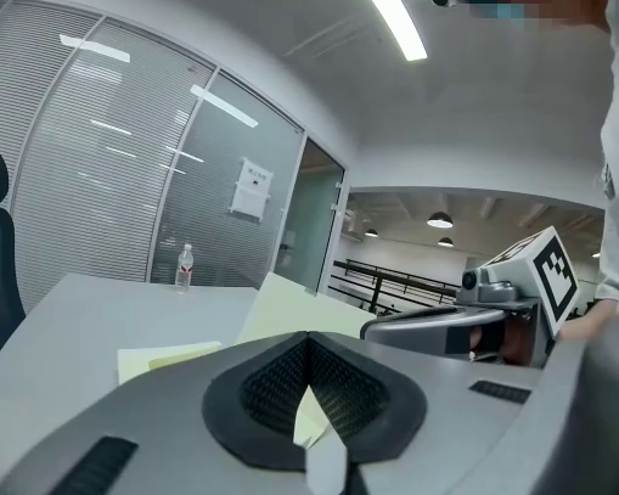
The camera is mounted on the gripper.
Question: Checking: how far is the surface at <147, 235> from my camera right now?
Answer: About 985 millimeters

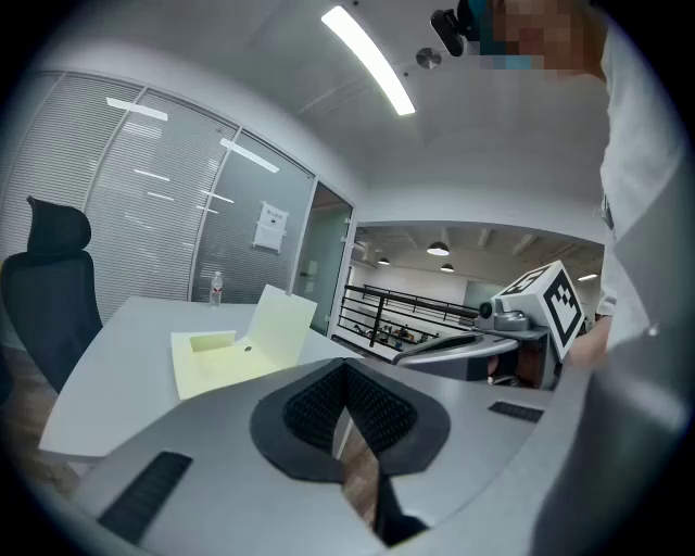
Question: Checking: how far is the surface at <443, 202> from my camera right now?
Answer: About 1909 millimeters

